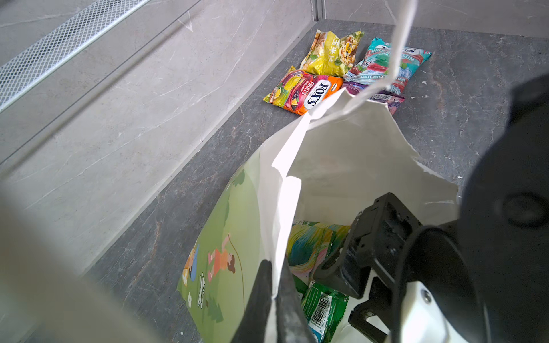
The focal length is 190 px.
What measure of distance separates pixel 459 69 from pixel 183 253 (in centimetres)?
68.0

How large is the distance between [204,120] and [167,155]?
12.6cm

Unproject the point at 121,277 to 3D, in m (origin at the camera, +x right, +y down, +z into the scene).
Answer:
(-0.316, 0.220, 0.397)

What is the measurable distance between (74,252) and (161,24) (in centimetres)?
48.2

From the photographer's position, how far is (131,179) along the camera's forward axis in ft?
1.443

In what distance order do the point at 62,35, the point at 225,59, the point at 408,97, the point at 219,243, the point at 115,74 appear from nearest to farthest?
the point at 219,243
the point at 62,35
the point at 115,74
the point at 408,97
the point at 225,59

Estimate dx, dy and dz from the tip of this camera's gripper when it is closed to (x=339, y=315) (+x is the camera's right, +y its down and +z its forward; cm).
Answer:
(5.9, 7.8, 7.9)

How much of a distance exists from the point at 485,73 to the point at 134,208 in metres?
0.819

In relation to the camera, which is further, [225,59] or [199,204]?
[225,59]

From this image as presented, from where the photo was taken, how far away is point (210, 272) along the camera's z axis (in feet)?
0.561

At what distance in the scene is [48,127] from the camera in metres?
0.317

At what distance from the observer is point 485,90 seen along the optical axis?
37.0 centimetres

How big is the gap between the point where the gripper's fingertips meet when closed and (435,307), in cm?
8.3

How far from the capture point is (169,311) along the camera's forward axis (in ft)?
1.103

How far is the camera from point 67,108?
32.4cm

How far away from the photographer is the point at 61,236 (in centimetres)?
38.4

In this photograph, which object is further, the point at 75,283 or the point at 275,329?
the point at 75,283

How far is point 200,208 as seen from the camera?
1.389 ft

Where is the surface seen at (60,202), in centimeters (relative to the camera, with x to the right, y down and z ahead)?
(-40.6, 7.0, 36.5)

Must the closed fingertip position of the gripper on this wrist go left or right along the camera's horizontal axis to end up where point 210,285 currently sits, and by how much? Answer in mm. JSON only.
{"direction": "left", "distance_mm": 56}

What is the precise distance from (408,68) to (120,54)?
0.578m

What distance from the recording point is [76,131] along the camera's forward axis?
34.4cm

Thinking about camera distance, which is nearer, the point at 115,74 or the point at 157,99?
the point at 115,74

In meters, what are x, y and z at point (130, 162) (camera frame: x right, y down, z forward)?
(-0.319, -0.004, 0.425)

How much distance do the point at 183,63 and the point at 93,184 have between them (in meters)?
0.304

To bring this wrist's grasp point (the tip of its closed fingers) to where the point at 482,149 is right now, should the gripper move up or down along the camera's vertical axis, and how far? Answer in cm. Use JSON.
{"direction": "up", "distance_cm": 7.4}

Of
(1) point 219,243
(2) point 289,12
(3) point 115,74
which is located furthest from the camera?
(2) point 289,12
